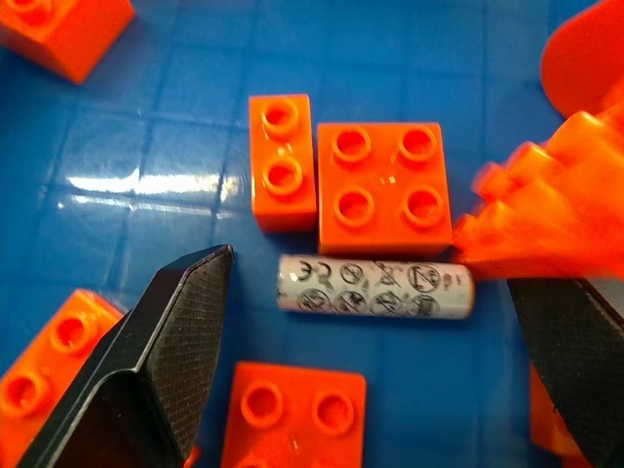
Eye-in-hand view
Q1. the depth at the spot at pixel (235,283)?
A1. 10.7 centimeters

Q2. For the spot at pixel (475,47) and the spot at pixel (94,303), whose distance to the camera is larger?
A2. the spot at pixel (475,47)

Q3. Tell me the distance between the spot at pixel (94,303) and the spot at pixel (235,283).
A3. 3.5 centimeters

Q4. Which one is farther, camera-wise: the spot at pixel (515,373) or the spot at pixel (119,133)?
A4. the spot at pixel (119,133)

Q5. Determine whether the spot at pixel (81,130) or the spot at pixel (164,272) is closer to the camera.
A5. the spot at pixel (164,272)

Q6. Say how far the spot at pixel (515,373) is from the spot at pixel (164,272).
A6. 9.0 centimeters

